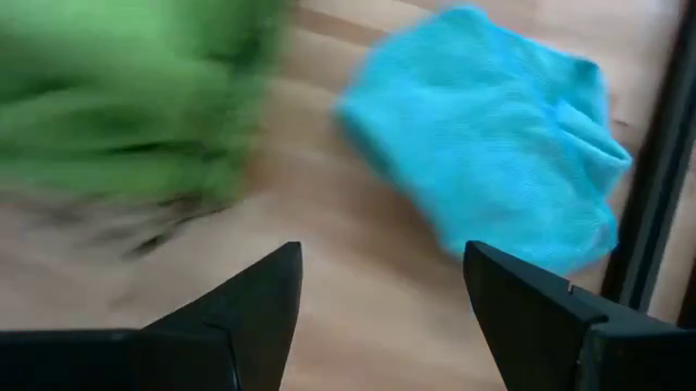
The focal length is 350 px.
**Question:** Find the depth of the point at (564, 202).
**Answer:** 23.3 cm

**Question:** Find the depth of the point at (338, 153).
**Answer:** 28.1 cm

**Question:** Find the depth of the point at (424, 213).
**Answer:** 25.3 cm

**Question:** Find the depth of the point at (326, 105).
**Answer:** 28.4 cm

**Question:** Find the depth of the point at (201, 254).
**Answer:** 28.2 cm

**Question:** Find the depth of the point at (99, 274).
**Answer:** 28.8 cm

